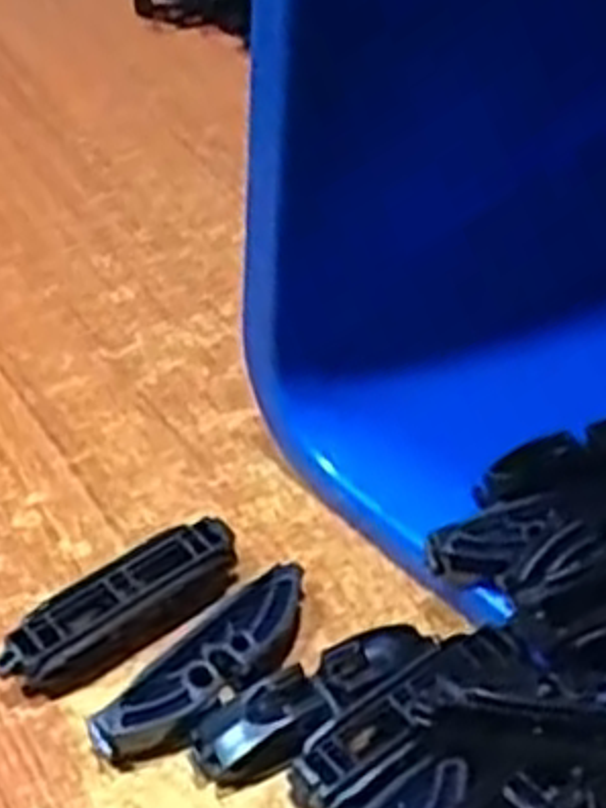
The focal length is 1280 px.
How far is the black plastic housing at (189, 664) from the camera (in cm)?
36.8
